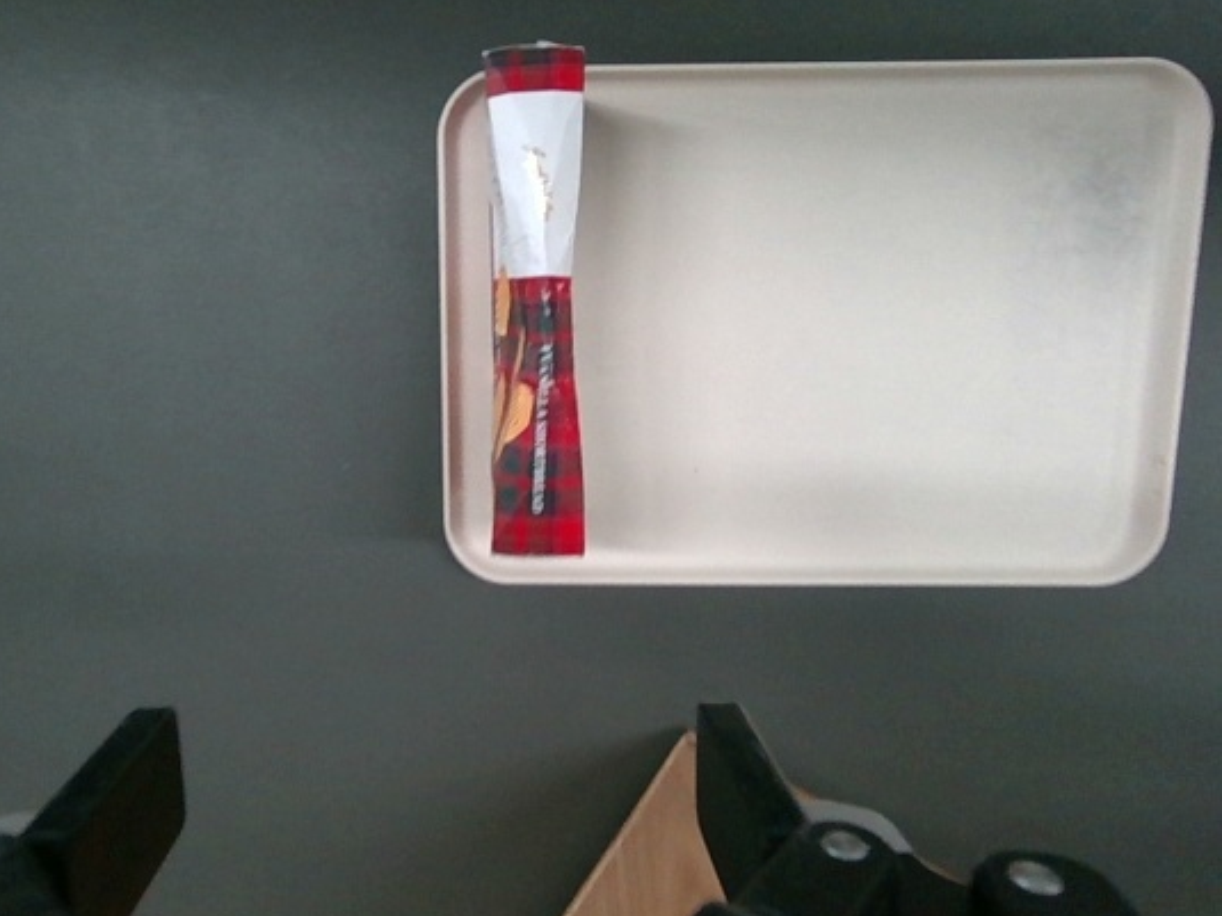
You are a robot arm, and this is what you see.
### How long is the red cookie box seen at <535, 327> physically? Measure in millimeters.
~207 millimeters

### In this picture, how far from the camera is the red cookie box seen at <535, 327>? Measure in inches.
~14.1 inches

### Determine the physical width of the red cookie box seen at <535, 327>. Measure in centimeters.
~3.3 centimeters

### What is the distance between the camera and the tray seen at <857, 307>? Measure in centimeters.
~45.2 centimeters

